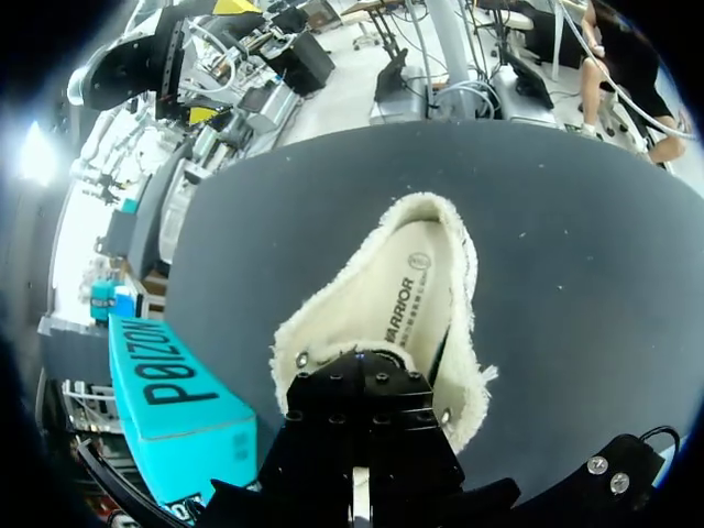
Which is further off, the insole located at (415, 287) or point (219, 237)? Format: JSON Answer: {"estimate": "point (219, 237)"}
Which is further off, point (353, 165) or point (246, 256)? Format: JSON Answer: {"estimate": "point (246, 256)"}
Which is further off, point (488, 244) or point (260, 96)? Format: JSON Answer: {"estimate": "point (260, 96)"}
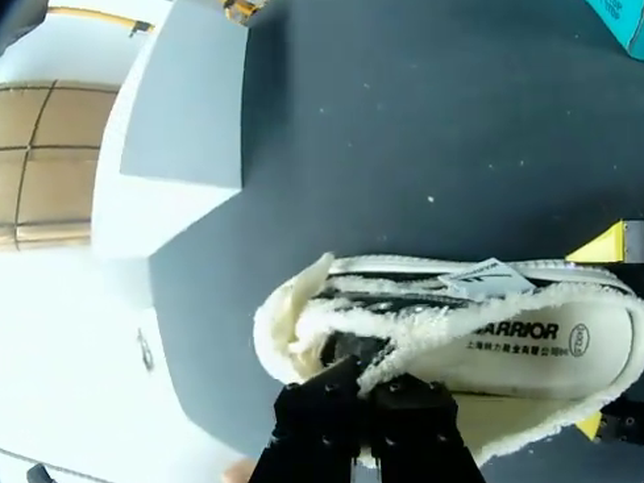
Which is further off, point (509, 337) or point (148, 381)? Format: JSON Answer: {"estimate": "point (148, 381)"}
Which is further off, point (483, 355) or point (242, 134)? Format: JSON Answer: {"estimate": "point (242, 134)"}
Which is further off, point (490, 233) or the pale insole located at (527, 352)? Format: JSON Answer: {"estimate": "point (490, 233)"}
